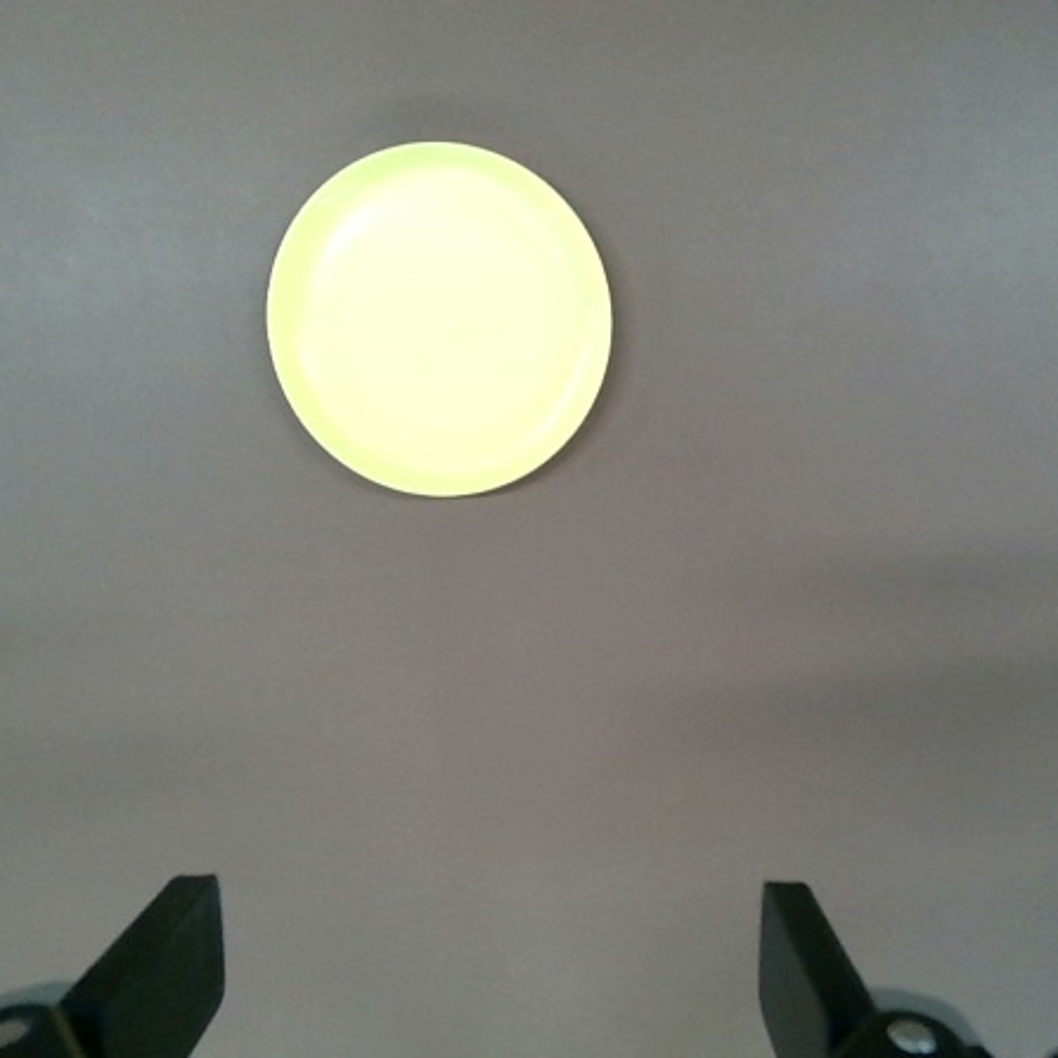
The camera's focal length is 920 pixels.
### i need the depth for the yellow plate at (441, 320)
50.3 cm

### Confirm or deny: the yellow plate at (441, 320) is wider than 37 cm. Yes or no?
No

